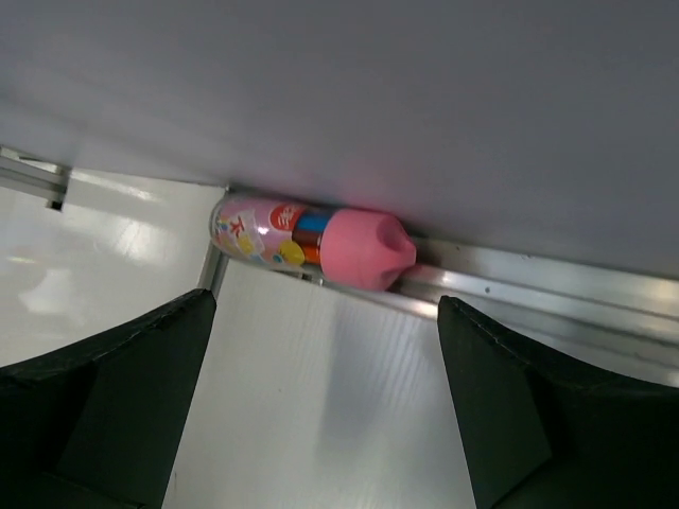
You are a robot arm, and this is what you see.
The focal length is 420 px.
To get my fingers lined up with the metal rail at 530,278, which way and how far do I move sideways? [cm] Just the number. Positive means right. 9.6
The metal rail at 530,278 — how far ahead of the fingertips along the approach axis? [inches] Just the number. 1.4
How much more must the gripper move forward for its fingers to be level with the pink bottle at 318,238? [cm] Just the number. 6.7
